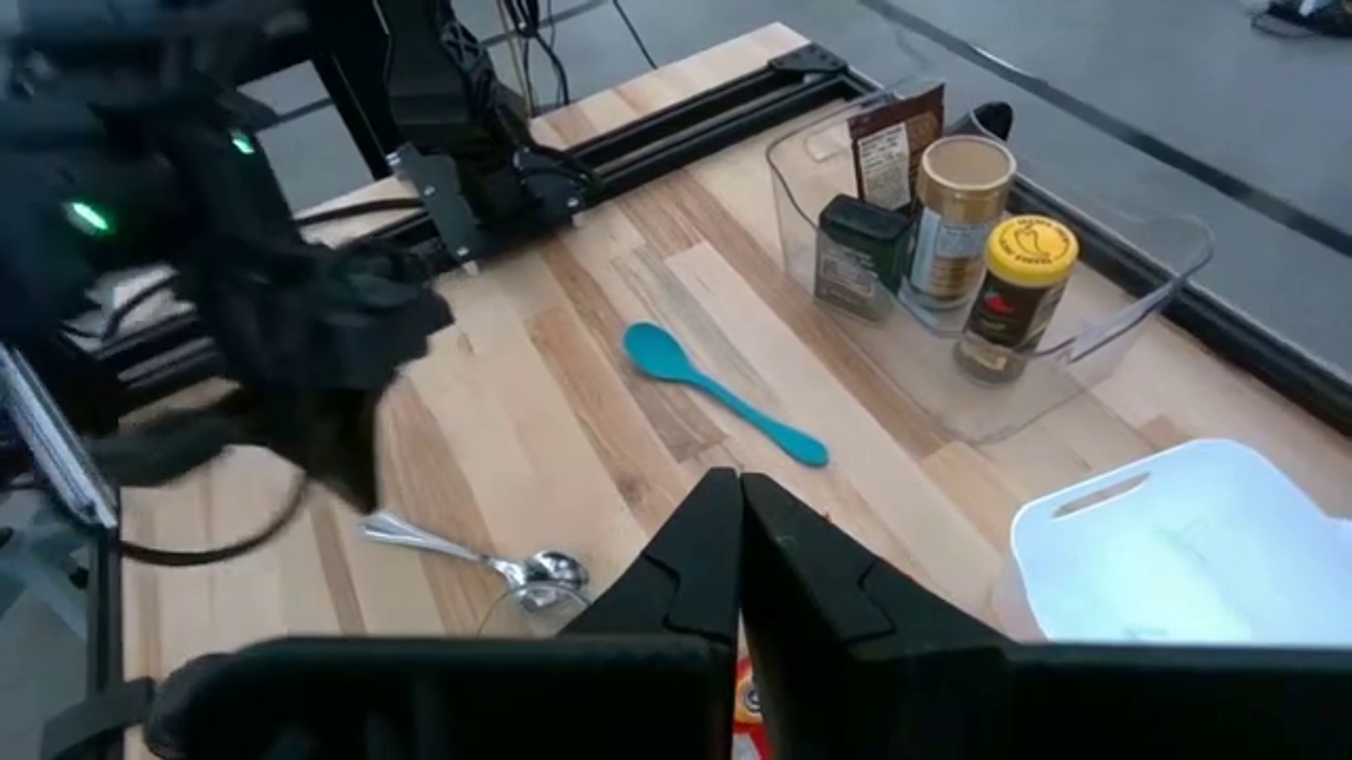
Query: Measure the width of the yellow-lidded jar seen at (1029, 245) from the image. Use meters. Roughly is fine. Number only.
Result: 0.05
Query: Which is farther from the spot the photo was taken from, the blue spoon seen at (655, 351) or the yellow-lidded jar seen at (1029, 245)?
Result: blue spoon
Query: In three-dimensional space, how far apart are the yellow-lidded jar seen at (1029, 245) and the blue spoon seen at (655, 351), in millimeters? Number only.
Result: 259
